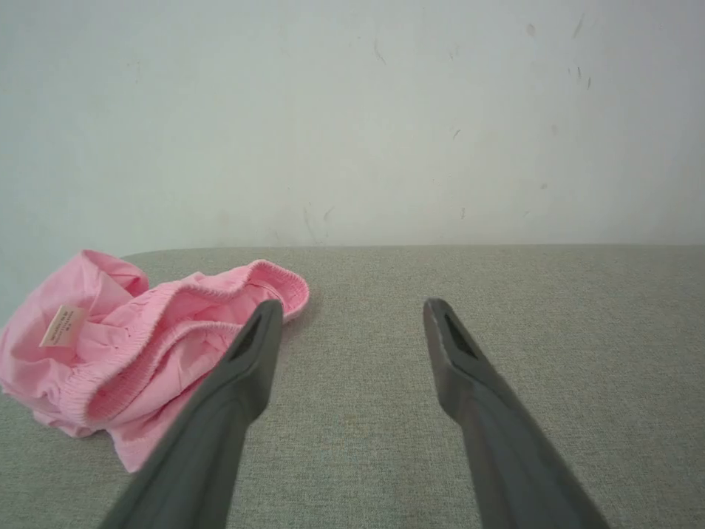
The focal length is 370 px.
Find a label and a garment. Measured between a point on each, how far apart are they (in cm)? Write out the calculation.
Label: pixel (67, 322), depth ≈ 21.3 cm
Garment: pixel (113, 383), depth ≈ 21.3 cm
Difference across the image ≈ 4.6 cm
Depth difference = 21.3 − 21.3 = 0.0 cm
Total distance = √(difference across the image² + depth difference²) = √(4.6² + 0.0²) = 4.6 cm
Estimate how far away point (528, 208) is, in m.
0.60
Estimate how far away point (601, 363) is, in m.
0.28
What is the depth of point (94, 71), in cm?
49.8
